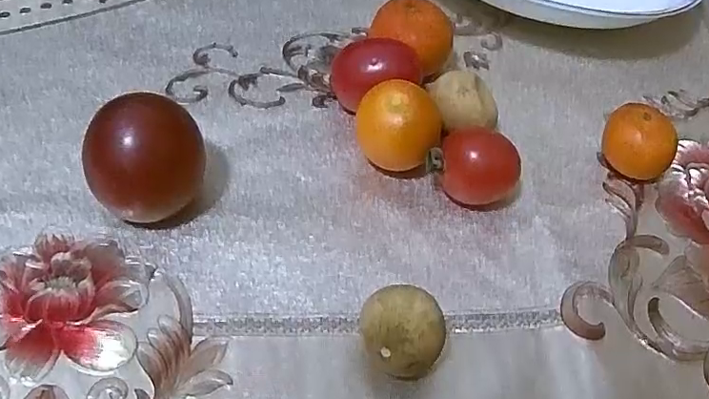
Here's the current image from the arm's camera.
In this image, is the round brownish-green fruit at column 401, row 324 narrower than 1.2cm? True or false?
false
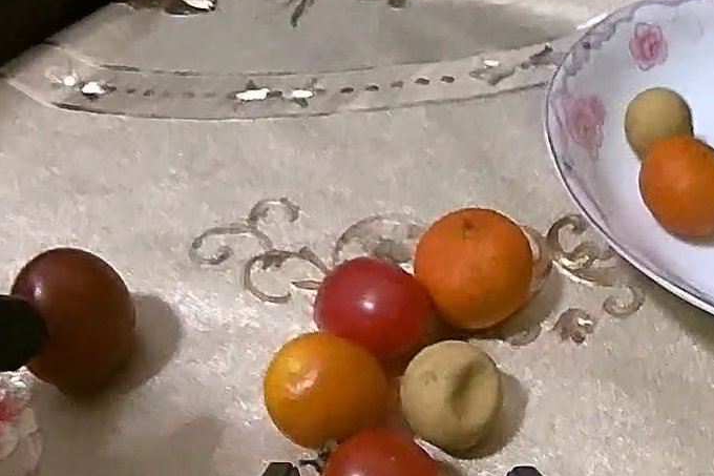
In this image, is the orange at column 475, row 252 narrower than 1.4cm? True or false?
false
